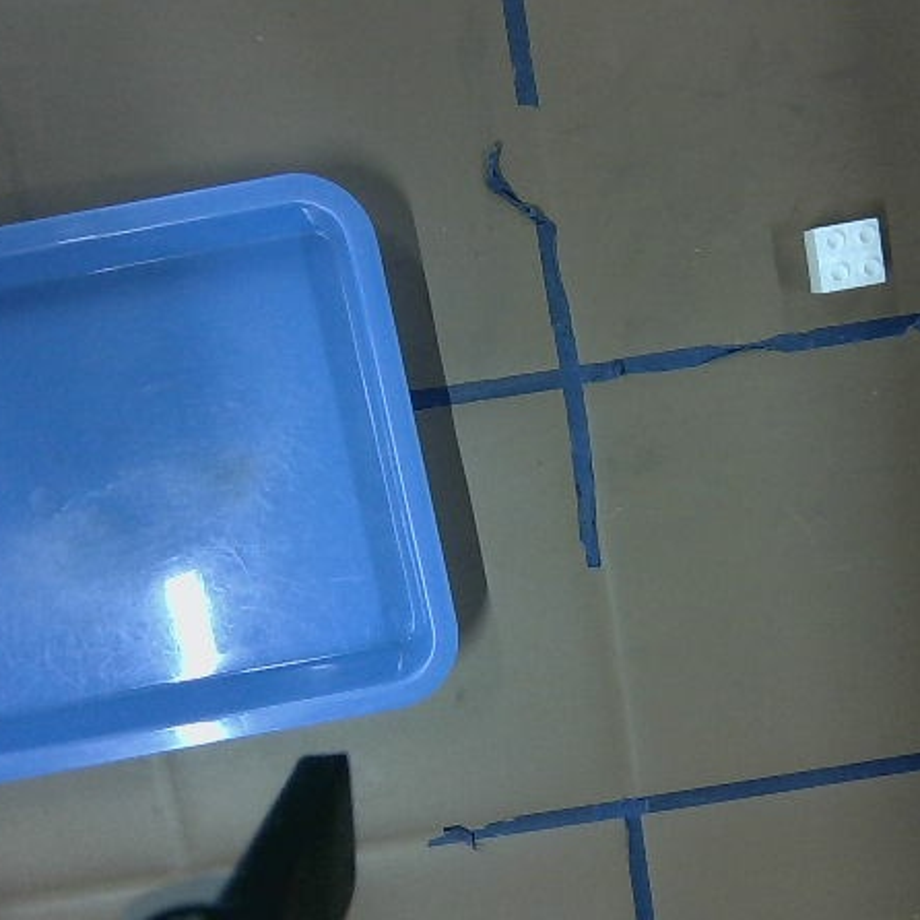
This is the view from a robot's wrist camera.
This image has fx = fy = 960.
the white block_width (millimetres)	36
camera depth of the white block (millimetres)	464
